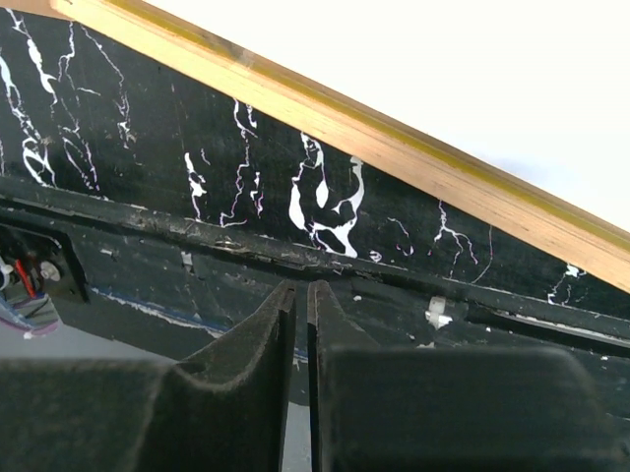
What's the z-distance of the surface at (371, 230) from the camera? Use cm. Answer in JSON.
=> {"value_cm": 21.5}
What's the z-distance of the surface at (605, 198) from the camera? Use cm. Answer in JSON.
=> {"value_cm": 15.1}
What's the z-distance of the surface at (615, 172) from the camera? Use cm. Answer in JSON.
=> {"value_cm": 14.7}
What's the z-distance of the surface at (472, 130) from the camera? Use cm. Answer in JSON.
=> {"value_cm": 15.6}
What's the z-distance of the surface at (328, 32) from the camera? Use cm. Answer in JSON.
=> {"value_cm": 16.1}
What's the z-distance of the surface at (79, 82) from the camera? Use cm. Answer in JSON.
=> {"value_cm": 24.1}
